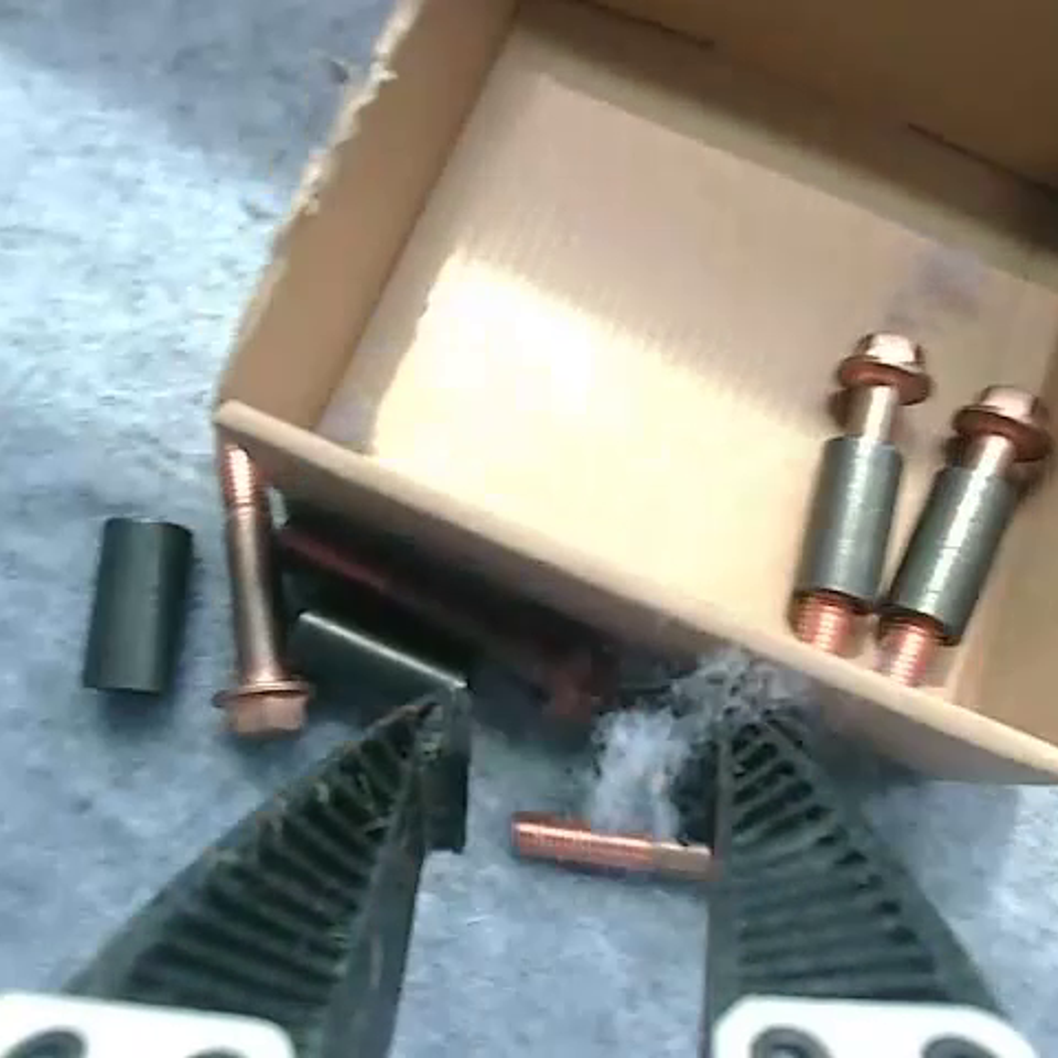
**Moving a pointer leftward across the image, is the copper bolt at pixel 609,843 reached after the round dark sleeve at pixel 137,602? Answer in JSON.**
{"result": "no"}

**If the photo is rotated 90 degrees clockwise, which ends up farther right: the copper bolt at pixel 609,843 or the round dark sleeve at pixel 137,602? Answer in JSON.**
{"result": "the round dark sleeve"}

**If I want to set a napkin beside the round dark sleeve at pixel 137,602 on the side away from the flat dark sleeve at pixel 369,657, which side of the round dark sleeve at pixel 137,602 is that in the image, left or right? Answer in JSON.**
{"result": "left"}

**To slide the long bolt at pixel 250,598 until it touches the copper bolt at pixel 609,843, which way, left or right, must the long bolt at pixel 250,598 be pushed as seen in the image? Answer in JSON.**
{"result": "right"}

